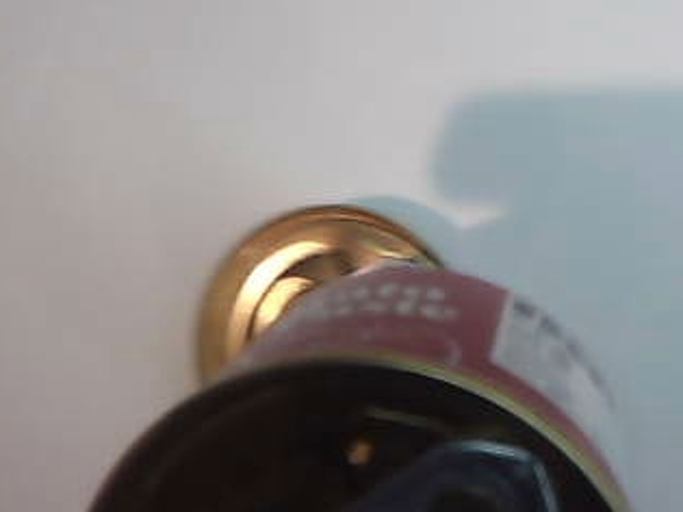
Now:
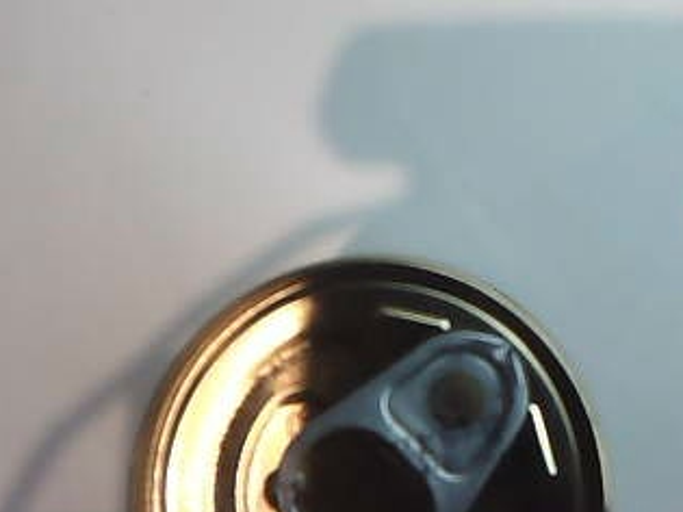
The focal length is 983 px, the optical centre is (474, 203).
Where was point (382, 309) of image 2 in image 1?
moved
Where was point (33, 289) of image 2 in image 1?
[50, 270]
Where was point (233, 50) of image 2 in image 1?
[196, 72]
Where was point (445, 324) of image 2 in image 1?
moved
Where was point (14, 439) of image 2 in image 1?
[39, 388]
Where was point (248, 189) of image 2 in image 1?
[213, 179]
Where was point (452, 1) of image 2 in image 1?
[364, 20]
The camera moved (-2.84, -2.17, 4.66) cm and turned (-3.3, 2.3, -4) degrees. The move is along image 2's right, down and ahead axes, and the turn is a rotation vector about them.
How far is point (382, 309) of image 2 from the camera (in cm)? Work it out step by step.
Match in image 1: it moved, so can't triangulate
Depth by eye ~ 14.8 cm
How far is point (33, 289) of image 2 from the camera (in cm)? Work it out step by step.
Match in image 1: (50, 270)
Lens distortion: small
With the camera's turn undone = (50, 270) rotated by (3.3, -2.3, 4) degrees = (1, 182)
Shift in y = 182 - 289 = -107 px
Pixels from centre = 182 - 203 = -21 px
Depth = (focal length * move down - pixels from centre * move ahead) / shift = (983 * (-2.17) - (-21) * 4.66) / (-107) = (-2133.11 - (-97.86)) / (-107) = -2035.25 / (-107) = 19.0 cm
